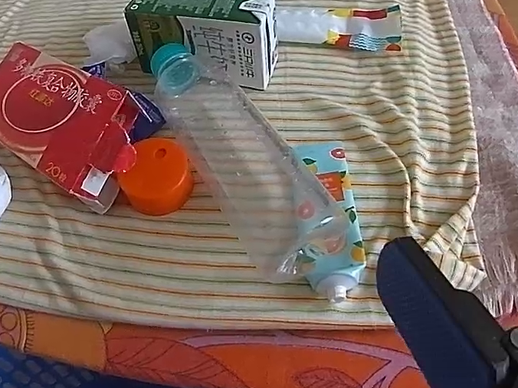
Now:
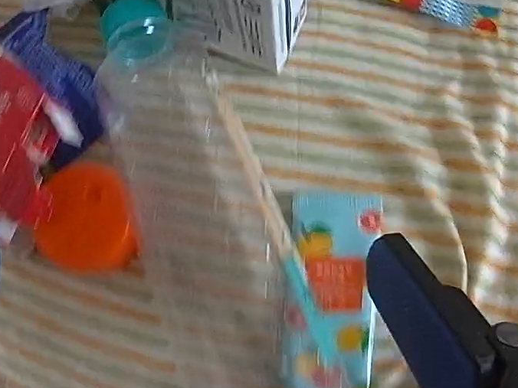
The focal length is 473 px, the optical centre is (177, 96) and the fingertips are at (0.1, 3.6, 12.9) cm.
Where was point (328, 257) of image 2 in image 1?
[316, 174]
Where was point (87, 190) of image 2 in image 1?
[156, 151]
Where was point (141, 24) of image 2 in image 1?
[179, 57]
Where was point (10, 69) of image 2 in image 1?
[98, 82]
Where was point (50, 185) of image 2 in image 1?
[133, 146]
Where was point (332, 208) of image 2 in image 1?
[313, 151]
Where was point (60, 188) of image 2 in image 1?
[136, 152]
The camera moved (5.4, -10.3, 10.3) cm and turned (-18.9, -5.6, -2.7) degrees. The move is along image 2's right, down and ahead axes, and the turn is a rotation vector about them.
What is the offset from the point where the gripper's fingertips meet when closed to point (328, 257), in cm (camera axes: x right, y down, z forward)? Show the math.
Match in image 1: (316, 174)
Lens distortion: large, but it mostly cancels out here
With the camera's turn undone = (316, 174) rotated by (18.9, 5.6, 2.7) degrees = (368, 24)
Shift in y = 24 - 257 = -233 px
Pixels from centre = 24 - 96 = -72 px
Depth = (focal length · move down - pixels from centre · move ahead) / shift = (473 · (-10.3) - (-72) · 10.3) / (-233) = (-4871.9 - (-741.6)) / (-233) = -4130.3 / (-233) = 17.7 cm
Right of the camera ≈ 6.1 cm
Down from the camera ≈ 6.5 cm
Offset = (right, down, depth) - fingertips = (6.1, 6.5, 17.7) - (0.1, 3.6, 12.9) = (6.0, 2.9, 4.8) cm
If I closed now, would that point be between the fingertips? no
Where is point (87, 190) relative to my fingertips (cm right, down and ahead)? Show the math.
Match in image 1: (156, 151)
Lens distortion: small
With the camera's turn undone = (156, 151) rotated by (18.9, 5.6, 2.7) degrees = (204, -7)
Shift in y = -7 - 190 = -197 px
Pixels from centre = -7 - 96 = -103 px
Depth = (focal length · move down - pixels from centre · move ahead) / shift = (473 · (-10.3) - (-103) · 10.3) / (-197) = (-4871.9 - (-1060.9)) / (-197) = -3811 / (-197) = 19.3 cm
Right of the camera ≈ -3.8 cm
Down from the camera ≈ 4.0 cm
Offset = (right, down, depth) - fingertips = (-3.8, 4.0, 19.3) - (0.1, 3.6, 12.9) = (-3.9, 0.4, 6.4) cm
If I closed now, would that point be between the fingertips? no
